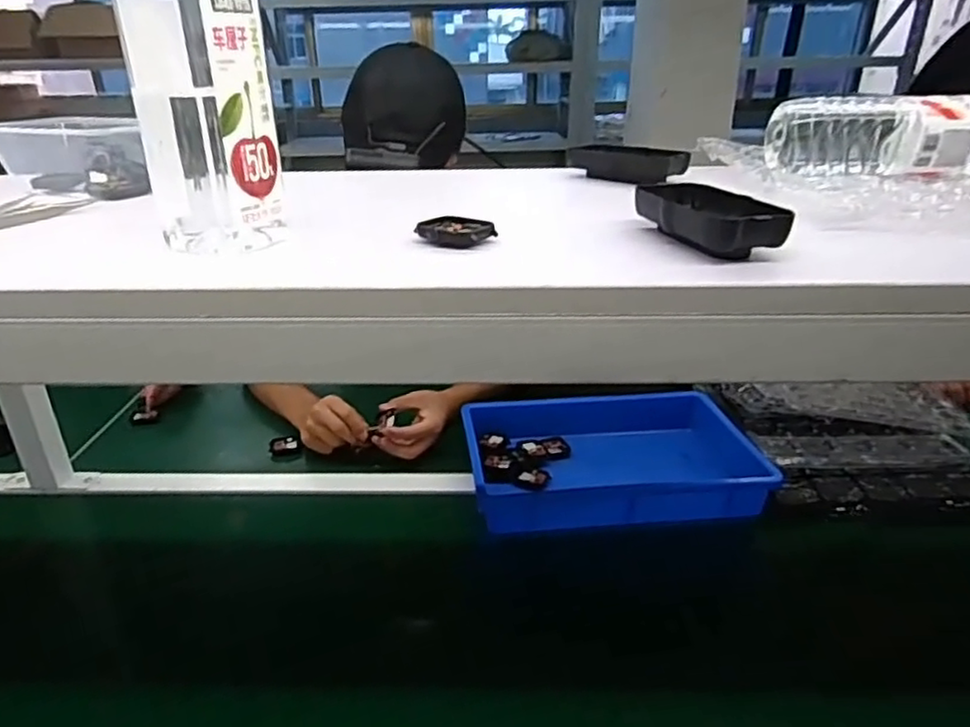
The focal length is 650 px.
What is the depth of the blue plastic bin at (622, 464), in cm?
87.7
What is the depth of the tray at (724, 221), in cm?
40.0
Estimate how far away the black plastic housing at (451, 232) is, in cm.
41.5
